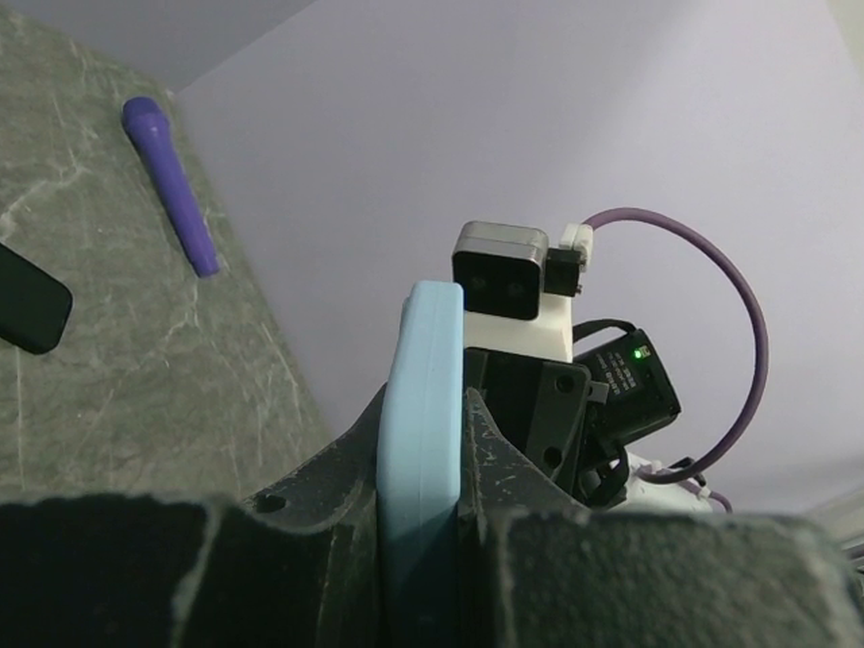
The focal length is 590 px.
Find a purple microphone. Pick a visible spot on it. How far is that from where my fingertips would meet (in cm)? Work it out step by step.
Where the fingertips would meet: pixel (436, 396), depth ≈ 14.9 cm
Purple microphone: pixel (145, 122), depth ≈ 70.6 cm
Forward = object depth − fingertip depth = 70.6 − 14.9 = 55.7 cm
Right of the fingertips ≈ -37.9 cm
Down from the fingertips ≈ -26.9 cm
Straight-line distance = √(forward² + right² + down²) = √(55.7² + (-37.9)² + (-26.9)²) = 72.5 cm
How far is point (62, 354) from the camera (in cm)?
48.6
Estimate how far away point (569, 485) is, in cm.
25.8
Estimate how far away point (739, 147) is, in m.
0.80
